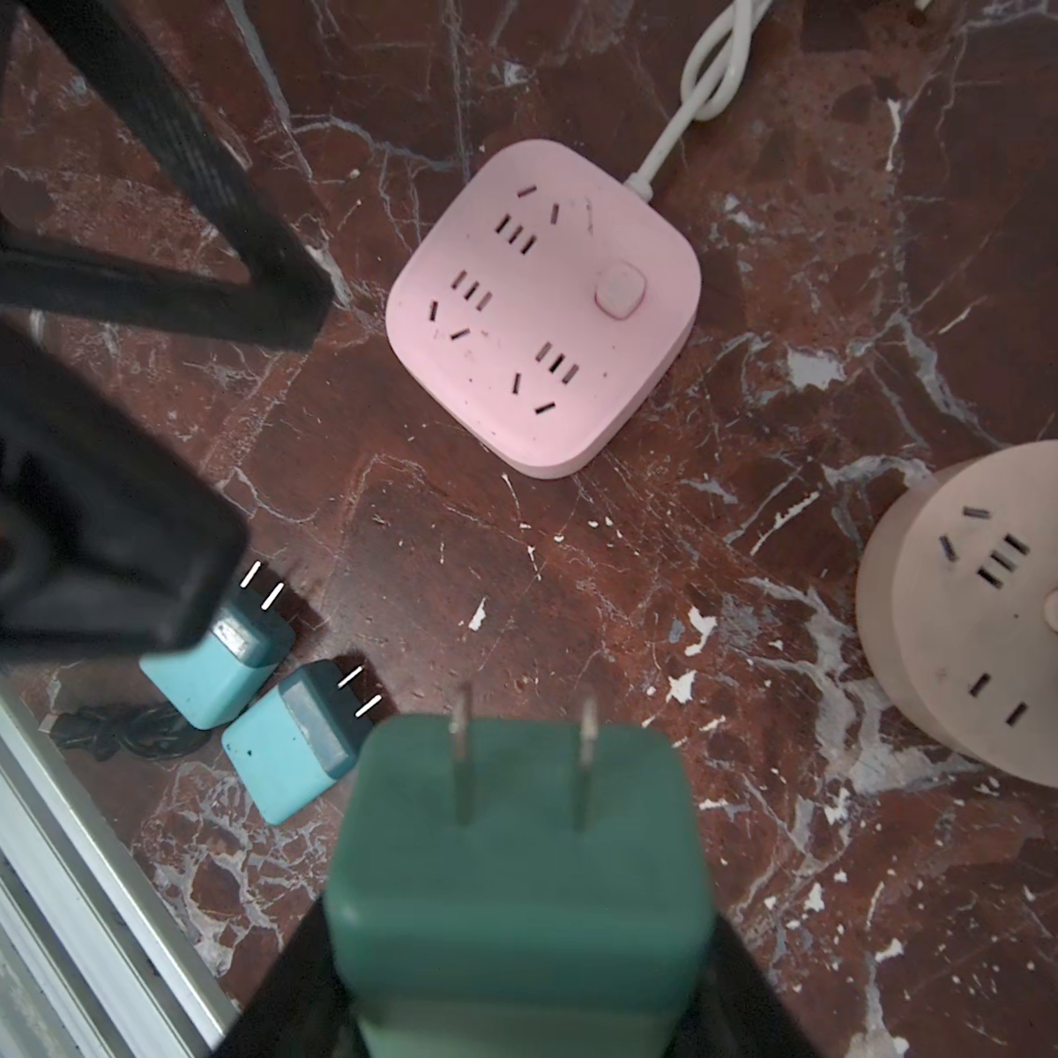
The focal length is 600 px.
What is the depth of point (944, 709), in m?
0.187
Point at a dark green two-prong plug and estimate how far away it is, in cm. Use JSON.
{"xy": [519, 871], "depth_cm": 6.2}
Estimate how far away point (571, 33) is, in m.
0.255
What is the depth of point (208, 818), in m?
0.257
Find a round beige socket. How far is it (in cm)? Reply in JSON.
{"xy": [982, 622], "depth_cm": 18.7}
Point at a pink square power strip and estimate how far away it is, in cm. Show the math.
Pixel: (541, 307)
Opposite edges: (454, 414), (635, 196)
Size in pixels = √((635 − 454)² + (414 − 196)²) = 283 px
Physical size ≈ 9.9 cm
Depth = focal length × physical size ÷ size in pixels = 600 × 9.9 ÷ 283 = 21.0 cm
